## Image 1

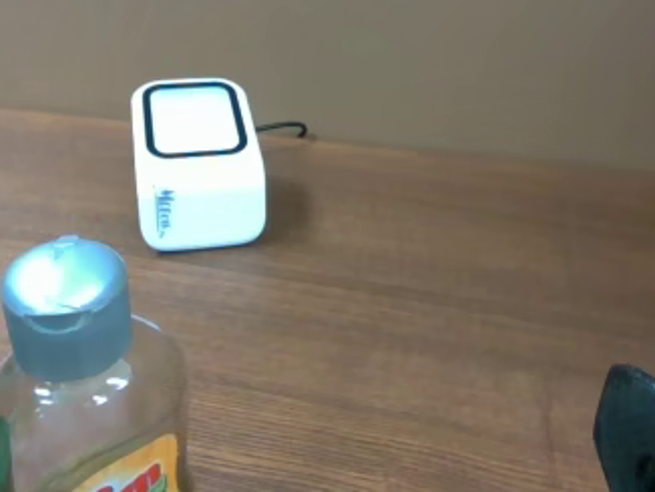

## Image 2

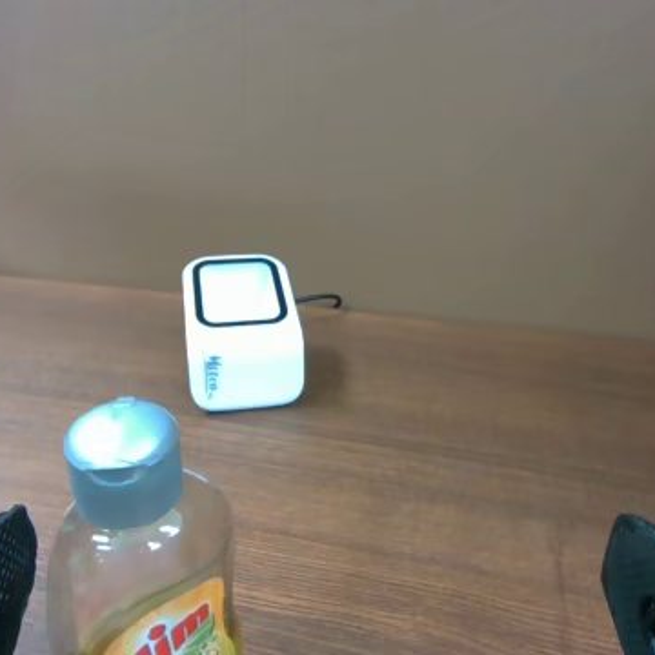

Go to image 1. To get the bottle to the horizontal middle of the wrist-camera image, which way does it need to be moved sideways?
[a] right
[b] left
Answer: [a] right
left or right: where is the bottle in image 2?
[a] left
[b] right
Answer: [a] left
